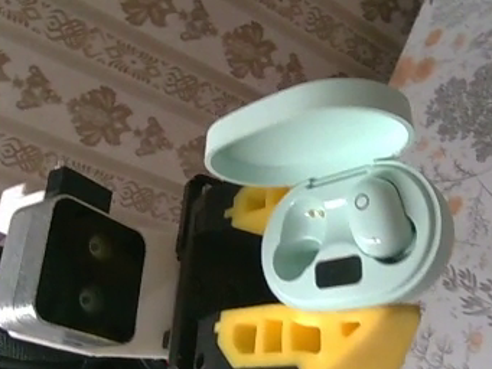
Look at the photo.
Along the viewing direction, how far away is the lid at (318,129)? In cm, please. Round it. Approximately 14 centimetres.
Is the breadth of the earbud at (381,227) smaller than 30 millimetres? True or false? True
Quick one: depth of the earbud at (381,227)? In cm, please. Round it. It's about 14 centimetres away.
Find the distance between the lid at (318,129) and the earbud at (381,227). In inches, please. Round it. It's about 1 inch.
